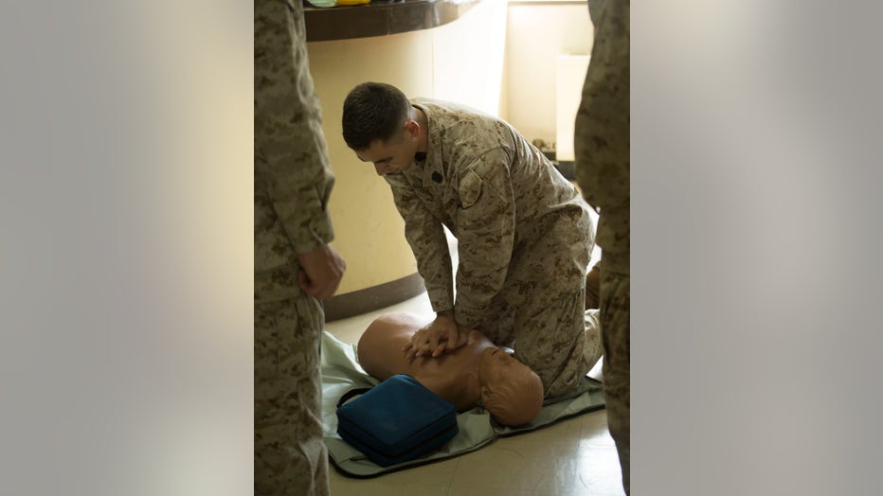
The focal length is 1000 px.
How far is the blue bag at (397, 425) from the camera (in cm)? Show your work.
Opposite edges: (353, 447), (441, 397)
Actual size ≈ 23.2 cm
Apparent size = √((441 − 353)² + (447 − 397)²) = 101 px
Depth = focal length × actual size / apparent size = 1000 × 23.2 / 101 = 229.7 cm
